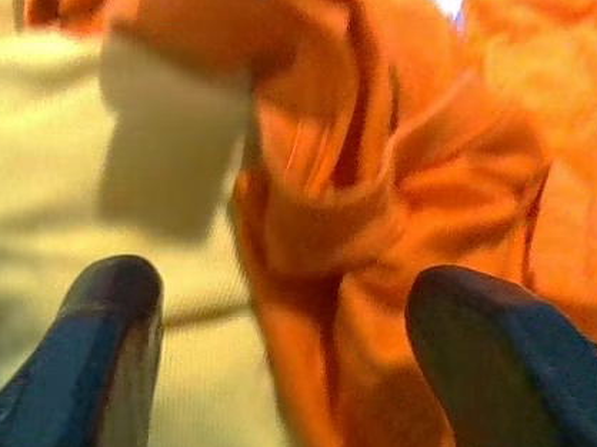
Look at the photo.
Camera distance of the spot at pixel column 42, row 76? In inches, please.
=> 5.9 inches
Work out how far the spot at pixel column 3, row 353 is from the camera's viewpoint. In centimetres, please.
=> 13.8 centimetres
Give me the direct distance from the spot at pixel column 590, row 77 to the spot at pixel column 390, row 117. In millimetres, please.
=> 152 millimetres
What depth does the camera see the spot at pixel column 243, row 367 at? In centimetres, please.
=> 13.0 centimetres
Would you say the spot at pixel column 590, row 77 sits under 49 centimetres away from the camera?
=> yes
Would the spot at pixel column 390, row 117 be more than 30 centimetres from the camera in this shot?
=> no
